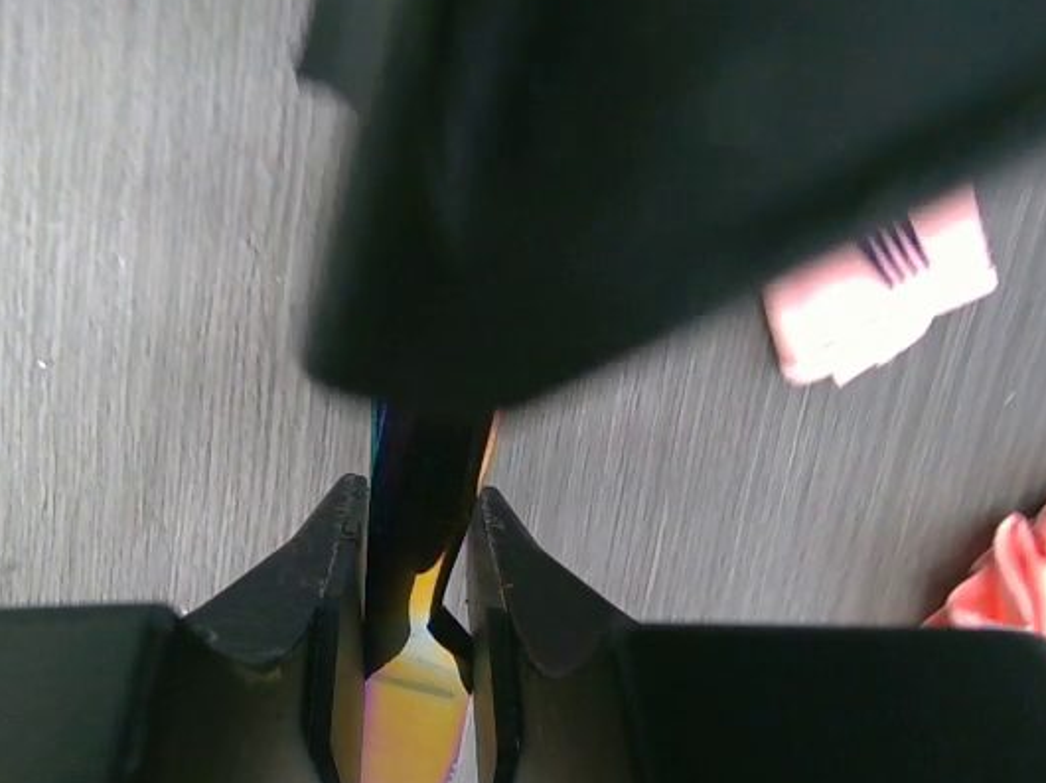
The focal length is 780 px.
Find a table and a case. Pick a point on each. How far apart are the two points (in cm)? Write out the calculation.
Table: at (42, 233), depth ≈ 22.6 cm
Case: at (879, 300), depth ≈ 28.0 cm
Difference across the image ≈ 27.8 cm
Depth difference = 28.0 - 22.6 = 5.4 cm
Straight-line distance = sqrt(difference across the image^2 + depth difference^2) = sqrt(27.8^2 + 5.4^2) = 28.3 cm
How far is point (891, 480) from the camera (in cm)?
32.3
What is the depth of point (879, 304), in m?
0.280
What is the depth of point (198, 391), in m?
0.247
